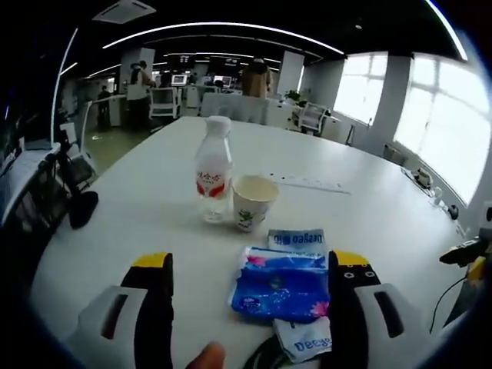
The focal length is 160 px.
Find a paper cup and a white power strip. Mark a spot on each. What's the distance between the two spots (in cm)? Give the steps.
Paper cup: pixel (255, 192), depth ~ 26.9 cm
White power strip: pixel (294, 181), depth ~ 44.6 cm
Difference across the image ~ 11.7 cm
Depth difference = 44.6 - 26.9 = 17.7 cm
Total distance = sqrt(difference across the image**2 + depth difference**2) = sqrt(11.7**2 + 17.7**2) = 21.2 cm
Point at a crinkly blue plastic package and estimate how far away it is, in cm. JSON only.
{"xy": [280, 284], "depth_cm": 16.6}
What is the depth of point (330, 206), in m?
0.375
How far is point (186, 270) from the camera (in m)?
0.193
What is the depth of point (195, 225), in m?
0.265
